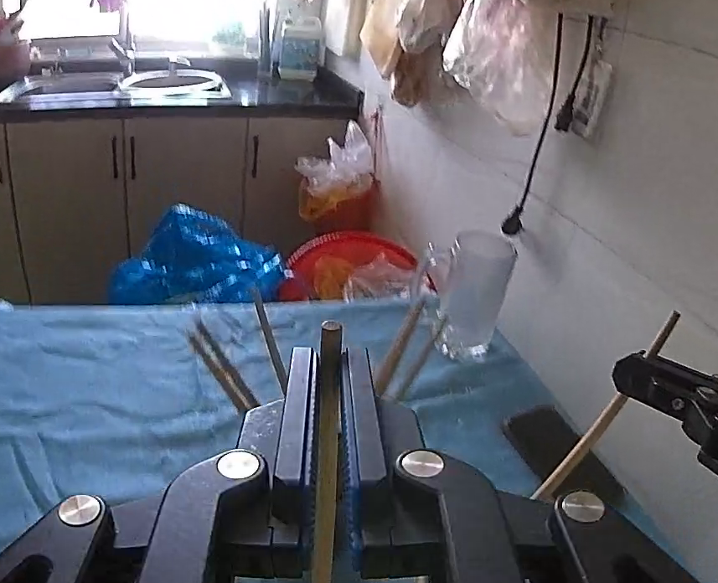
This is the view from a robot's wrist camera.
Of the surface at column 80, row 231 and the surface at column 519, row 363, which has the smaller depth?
the surface at column 519, row 363
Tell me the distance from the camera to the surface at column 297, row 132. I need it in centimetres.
148.5 centimeters
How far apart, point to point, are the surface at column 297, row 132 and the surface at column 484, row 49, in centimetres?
86.6 centimeters
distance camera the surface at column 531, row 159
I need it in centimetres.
81.5 centimeters
